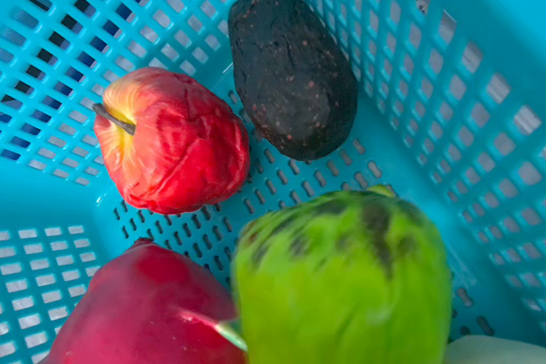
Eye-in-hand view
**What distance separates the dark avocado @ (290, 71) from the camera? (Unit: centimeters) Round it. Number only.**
14

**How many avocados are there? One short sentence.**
There is one avocado.

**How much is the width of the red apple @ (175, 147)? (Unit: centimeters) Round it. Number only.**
7

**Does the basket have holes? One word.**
Yes

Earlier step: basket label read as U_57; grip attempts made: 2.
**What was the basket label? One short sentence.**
The basket label was U_57.

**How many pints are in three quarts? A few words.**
Six pints

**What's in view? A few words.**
Basket, apple, avocado, other red and green produce

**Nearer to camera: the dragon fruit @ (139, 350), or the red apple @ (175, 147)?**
dragon fruit

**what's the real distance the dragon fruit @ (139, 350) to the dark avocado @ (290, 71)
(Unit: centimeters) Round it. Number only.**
12

